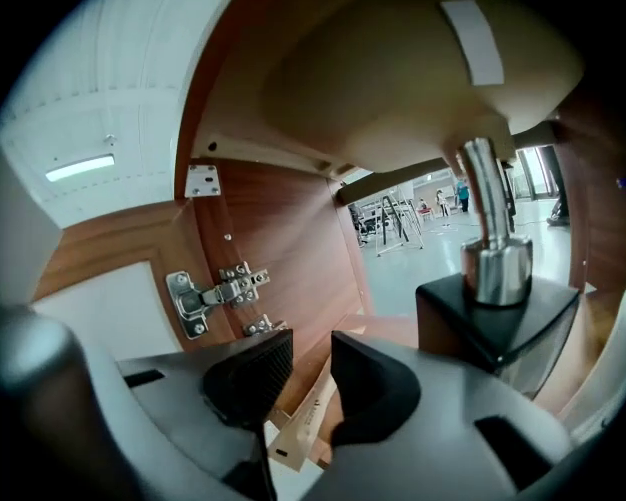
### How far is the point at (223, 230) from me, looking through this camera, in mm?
It's about 167 millimetres away.

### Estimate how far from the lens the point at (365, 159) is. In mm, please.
Approximately 159 millimetres.

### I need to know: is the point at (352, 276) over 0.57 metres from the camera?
No.

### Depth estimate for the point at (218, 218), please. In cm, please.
Roughly 16.5 centimetres.

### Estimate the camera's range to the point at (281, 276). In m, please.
Around 0.215 metres.

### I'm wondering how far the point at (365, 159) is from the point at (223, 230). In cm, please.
About 18.8 centimetres, straight-line.

